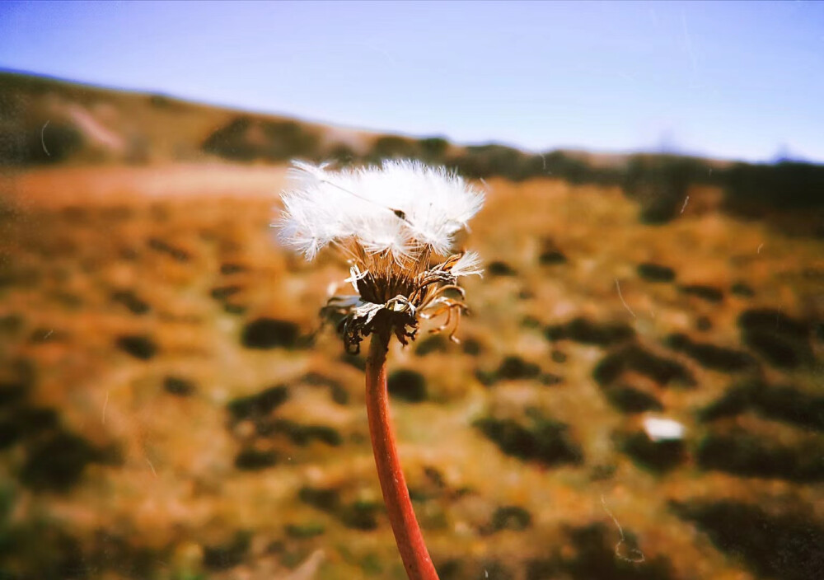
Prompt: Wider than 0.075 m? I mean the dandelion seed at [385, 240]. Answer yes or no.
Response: no

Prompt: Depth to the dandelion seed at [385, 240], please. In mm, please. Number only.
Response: 106

